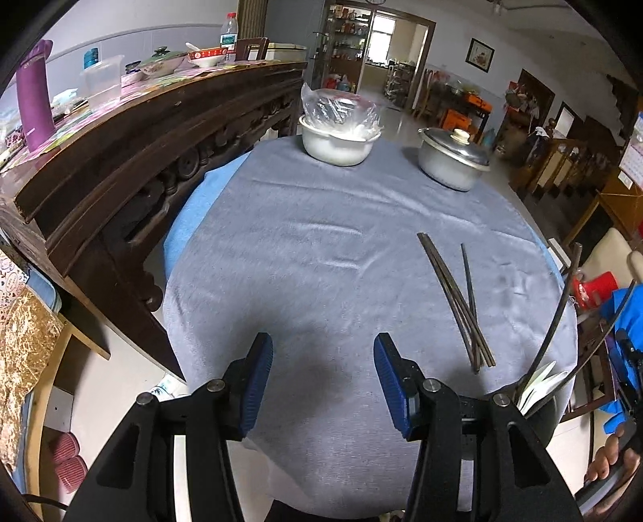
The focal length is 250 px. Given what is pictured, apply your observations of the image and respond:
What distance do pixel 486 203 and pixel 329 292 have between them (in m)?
0.541

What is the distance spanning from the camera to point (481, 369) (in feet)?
0.839

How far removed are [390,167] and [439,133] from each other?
0.554 ft

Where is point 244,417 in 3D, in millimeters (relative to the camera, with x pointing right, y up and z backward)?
(-24, -45, -66)

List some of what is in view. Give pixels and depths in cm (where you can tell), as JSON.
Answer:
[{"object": "purple bottle", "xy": [36, 109]}, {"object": "grey tablecloth", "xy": [322, 249], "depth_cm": 34.0}, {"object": "plastic bag", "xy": [338, 133], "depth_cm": 42.8}, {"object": "dark wooden sideboard", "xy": [133, 153], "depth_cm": 21.2}, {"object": "chopsticks", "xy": [458, 297], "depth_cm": 32.0}, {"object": "lid", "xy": [444, 138], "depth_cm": 48.1}]

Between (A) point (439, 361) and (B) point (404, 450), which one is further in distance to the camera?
(A) point (439, 361)

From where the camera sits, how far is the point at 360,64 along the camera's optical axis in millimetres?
3112

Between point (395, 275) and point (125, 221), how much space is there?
1.239ft

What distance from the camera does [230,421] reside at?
62 mm

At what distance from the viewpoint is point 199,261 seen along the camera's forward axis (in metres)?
0.295

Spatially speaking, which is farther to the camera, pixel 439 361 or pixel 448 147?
pixel 448 147

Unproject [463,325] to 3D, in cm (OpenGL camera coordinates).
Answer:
(19.5, -6.9, -29.4)

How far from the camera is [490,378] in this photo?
0.816ft

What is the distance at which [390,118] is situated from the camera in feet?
10.005

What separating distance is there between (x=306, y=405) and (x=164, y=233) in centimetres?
33.4

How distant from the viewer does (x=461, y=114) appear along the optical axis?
298.5cm

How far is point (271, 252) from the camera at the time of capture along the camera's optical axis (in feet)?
1.062

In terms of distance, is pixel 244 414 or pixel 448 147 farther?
pixel 448 147
